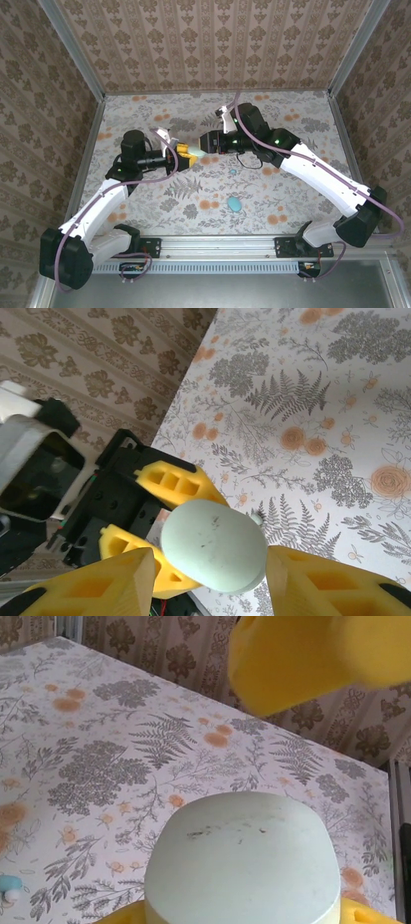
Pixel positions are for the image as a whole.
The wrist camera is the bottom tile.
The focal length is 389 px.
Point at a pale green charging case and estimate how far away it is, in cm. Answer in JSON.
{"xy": [241, 875], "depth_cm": 7.3}
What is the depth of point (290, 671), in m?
0.12
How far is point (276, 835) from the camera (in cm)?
8.3
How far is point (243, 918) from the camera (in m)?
0.06
